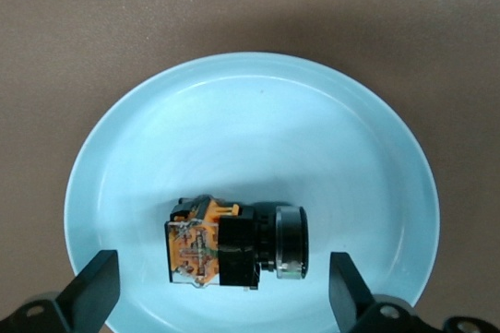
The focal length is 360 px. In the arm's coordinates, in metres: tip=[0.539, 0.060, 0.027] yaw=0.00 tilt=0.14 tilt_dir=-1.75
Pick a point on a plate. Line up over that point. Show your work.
Plate: at (246, 126)
Where the gripper would land: (224, 268)
Gap right in the image ≈ 0.011 m
Gap up in the image ≈ 0.061 m
Image right, in the arm's axes = (cos(yaw), sin(yaw)) = (cos(0.00), sin(0.00)) = (1.000, 0.000)
Image up, in the arm's axes = (-sin(yaw), cos(yaw)) = (0.000, 1.000)
Move = gap right * image right + gap up * image up = 0.011 * (1.000, 0.000) + 0.061 * (0.000, 1.000) = (0.011, 0.061) m
Goal = tip + move = (0.539, 0.060) + (0.011, 0.061) = (0.550, 0.121) m
Length of the move = sqrt(0.011^2 + 0.061^2) = 0.062 m
Lined up to begin with (within 0.02 m)? 0.062 >= 0.02, so no
